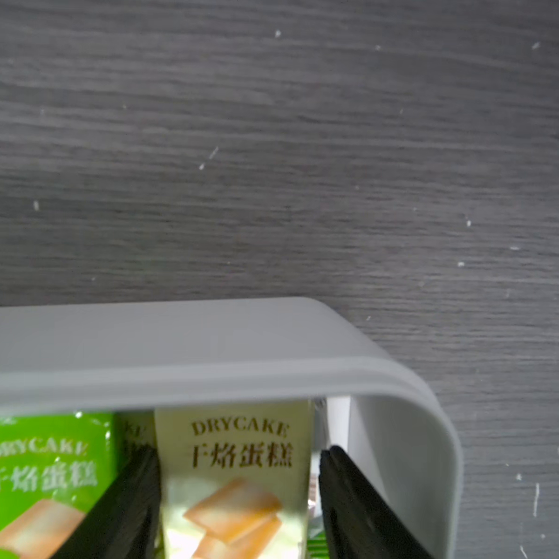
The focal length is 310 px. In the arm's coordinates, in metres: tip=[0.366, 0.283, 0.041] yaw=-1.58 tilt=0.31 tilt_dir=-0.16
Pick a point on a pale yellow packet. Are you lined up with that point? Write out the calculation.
Pale yellow packet: pixel (233, 451)
Spot straight below the gripper: (252, 459)
Error right in the image: about -0.006 m
Error up in the image: about 0.011 m
Image right, in the arm's axes = (cos(yaw), sin(yaw)) = (cos(-1.58), sin(-1.58)) = (-0.009, -1.000)
Image up, in the arm's axes = (-sin(yaw), cos(yaw)) = (1.000, -0.009)
Move = error right * image right + error up * image up = -0.006 * (-0.009, -1.000) + 0.011 * (1.000, -0.009) = (0.011, 0.006) m
New position = tip + move = (0.366, 0.283) + (0.011, 0.006) = (0.377, 0.289) m
Length of the move = sqrt(0.011^2 + 0.006^2) = 0.013 m
Lined up (within 0.02 m)? 0.013 < 0.02, so yes
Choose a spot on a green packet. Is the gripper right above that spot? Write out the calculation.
Green packet: pixel (40, 466)
Spot straight below the gripper: (252, 459)
Error right in the image: about -0.057 m
Error up in the image: about 0.005 m (measured parallel to the ground, though from here the point appears below the landing spot)
Image right, in the arm's axes = (cos(yaw), sin(yaw)) = (cos(-1.58), sin(-1.58)) = (-0.009, -1.000)
Image up, in the arm's axes = (-sin(yaw), cos(yaw)) = (1.000, -0.009)
Move = error right * image right + error up * image up = -0.057 * (-0.009, -1.000) + 0.005 * (1.000, -0.009) = (0.006, 0.057) m
New position = tip + move = (0.366, 0.283) + (0.006, 0.057) = (0.372, 0.340) m
Length of the move = sqrt(0.006^2 + 0.057^2) = 0.057 m
Lined up (within 0.02 m)? 0.057 >= 0.02, so no
